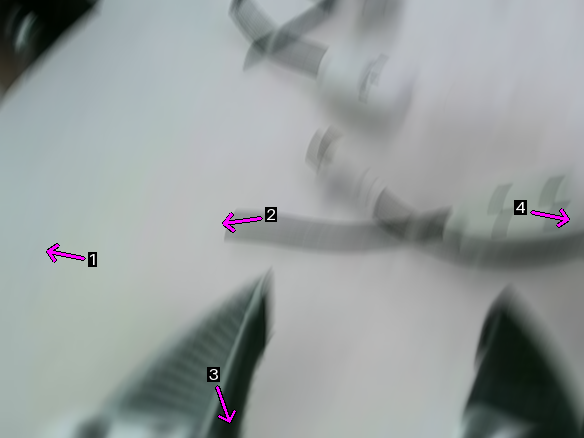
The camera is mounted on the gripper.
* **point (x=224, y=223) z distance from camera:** 27 cm
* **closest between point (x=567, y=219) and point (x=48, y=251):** point (x=567, y=219)
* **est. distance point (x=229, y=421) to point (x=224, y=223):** 20 cm
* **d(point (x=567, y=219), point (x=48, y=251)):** 35 cm
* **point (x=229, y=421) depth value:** 8 cm
